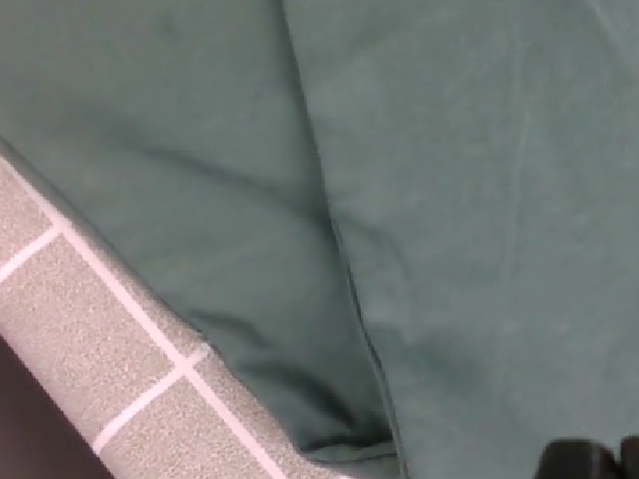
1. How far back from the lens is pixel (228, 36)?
About 334 millimetres.
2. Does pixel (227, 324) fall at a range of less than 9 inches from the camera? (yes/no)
No.
